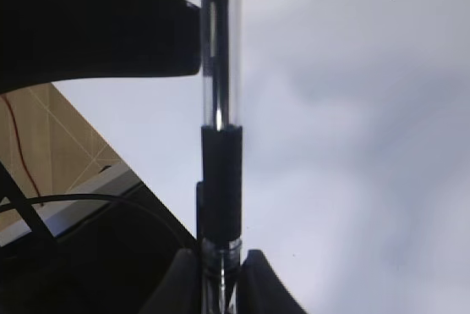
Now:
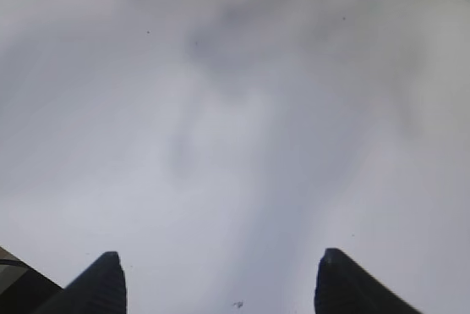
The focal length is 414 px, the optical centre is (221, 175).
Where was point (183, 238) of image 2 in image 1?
[363, 243]
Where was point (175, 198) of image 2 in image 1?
[367, 197]
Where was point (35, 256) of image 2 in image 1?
[188, 212]
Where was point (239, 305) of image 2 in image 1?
out of view
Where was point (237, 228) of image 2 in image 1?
[435, 252]
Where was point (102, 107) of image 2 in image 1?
[310, 75]
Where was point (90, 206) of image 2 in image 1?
[263, 178]
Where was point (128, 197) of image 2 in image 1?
[311, 181]
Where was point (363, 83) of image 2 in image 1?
out of view
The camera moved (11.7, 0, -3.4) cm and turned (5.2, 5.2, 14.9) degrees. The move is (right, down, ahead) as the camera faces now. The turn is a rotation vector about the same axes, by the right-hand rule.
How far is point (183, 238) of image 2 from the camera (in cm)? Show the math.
Same point in image 1: (363, 243)
Lens distortion: small
With the camera's turn undone = (363, 243) rotated by (-5.2, -5.2, -14.9) degrees = (342, 246)
Parallax in x = 342 - 183 = 159 px
Pixels from centre = 342 - 221 = 121 px
Depth = (focal length * move right - pixels from centre * move ahead) / parallax = (414 * 11.7 - 121 * (-3.4)) / 159 = (4843.8 - (-411.4)) / 159 = 5255.2 / 159 = 33.1 cm
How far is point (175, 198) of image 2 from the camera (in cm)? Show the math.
Same point in image 1: (367, 197)
Lens distortion: small
With the camera's turn undone = (367, 197) rotated by (-5.2, -5.2, -14.9) degrees = (332, 201)
Parallax in x = 332 - 175 = 157 px
Pixels from centre = 332 - 221 = 111 px
Depth = (focal length * move right - pixels from centre * move ahead) / parallax = (414 * 11.7 - 111 * (-3.4)) / 157 = (4843.8 - (-377.4)) / 157 = 5221.2 / 157 = 33.3 cm
